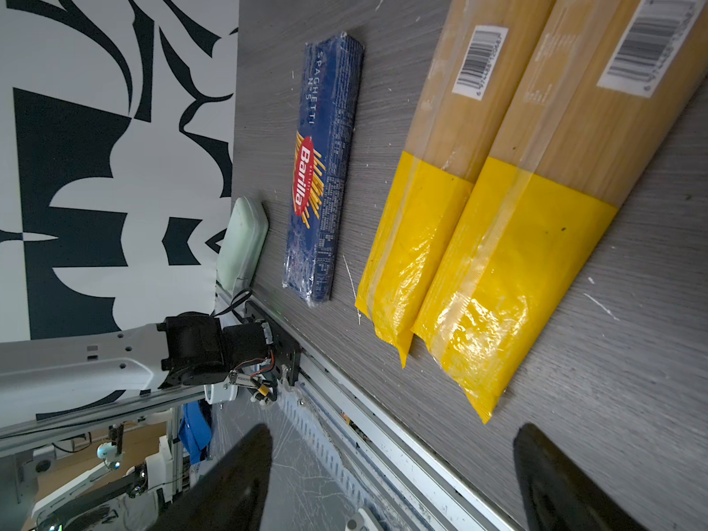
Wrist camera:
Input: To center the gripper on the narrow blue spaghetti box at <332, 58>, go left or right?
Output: Easy: left.
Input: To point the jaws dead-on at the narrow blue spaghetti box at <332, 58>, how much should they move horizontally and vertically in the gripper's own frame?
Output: Move the gripper 6.1 cm to the left and 13.1 cm up.
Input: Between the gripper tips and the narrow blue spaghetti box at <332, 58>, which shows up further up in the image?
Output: The narrow blue spaghetti box at <332, 58> is further up in the image.
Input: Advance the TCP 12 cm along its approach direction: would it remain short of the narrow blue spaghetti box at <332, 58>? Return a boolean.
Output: True
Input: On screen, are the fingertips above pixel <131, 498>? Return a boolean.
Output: True.
